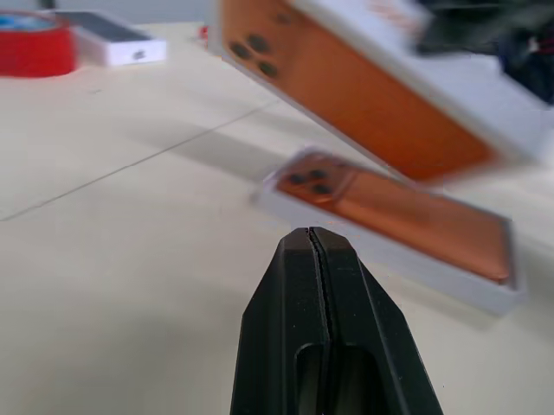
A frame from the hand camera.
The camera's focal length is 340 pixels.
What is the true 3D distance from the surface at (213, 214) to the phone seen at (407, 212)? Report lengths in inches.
5.3 in
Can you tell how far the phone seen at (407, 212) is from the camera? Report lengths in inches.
9.4 in
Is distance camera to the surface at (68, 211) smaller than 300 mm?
yes
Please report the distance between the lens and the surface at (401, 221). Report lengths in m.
0.229 m
